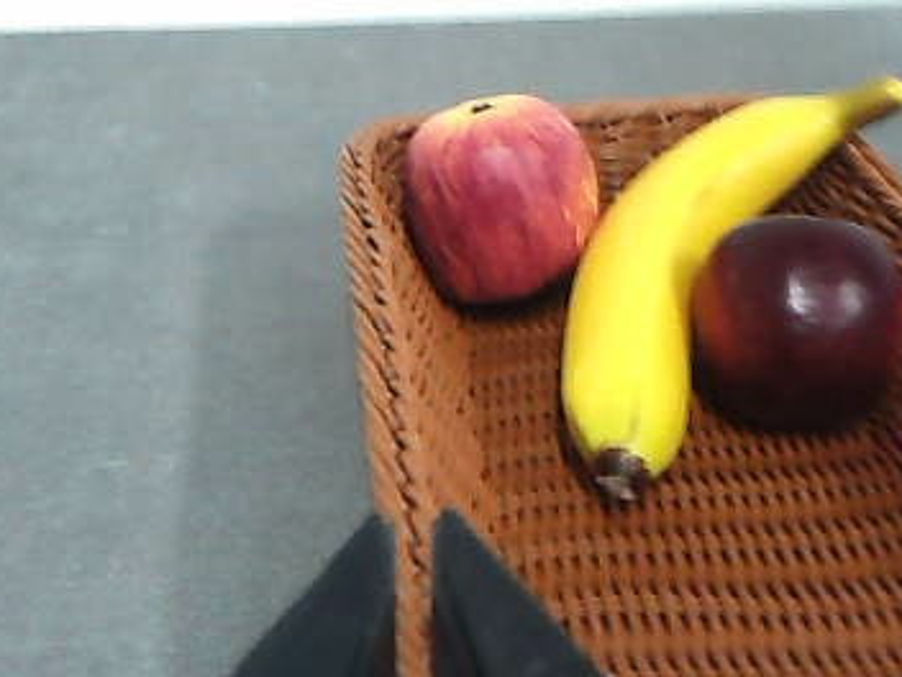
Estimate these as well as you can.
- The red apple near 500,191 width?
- Roughly 0.067 m.
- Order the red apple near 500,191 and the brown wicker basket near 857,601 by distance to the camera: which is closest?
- The brown wicker basket, by the look of it.
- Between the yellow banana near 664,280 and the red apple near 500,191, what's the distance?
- Around 0.063 m, point to point.
